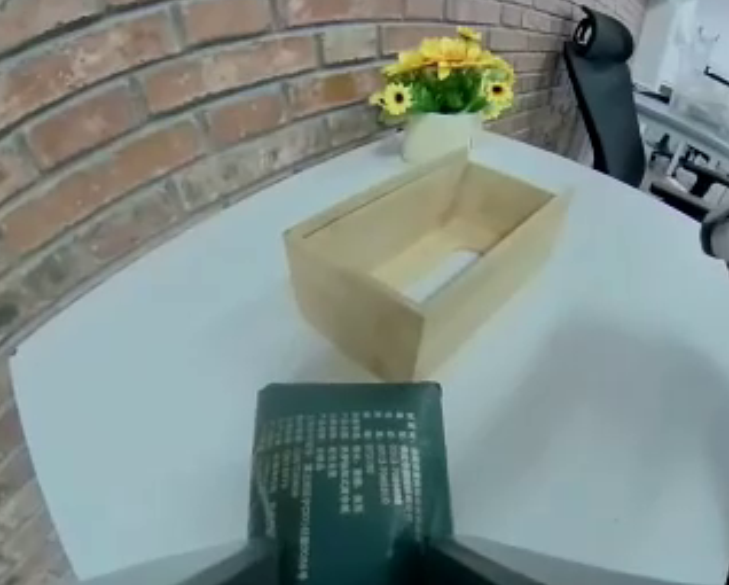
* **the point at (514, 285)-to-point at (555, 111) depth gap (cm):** 91.1
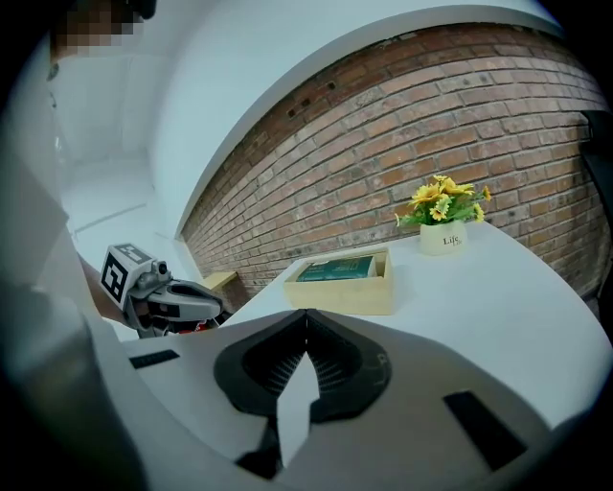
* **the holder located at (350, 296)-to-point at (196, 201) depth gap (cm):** 83.4
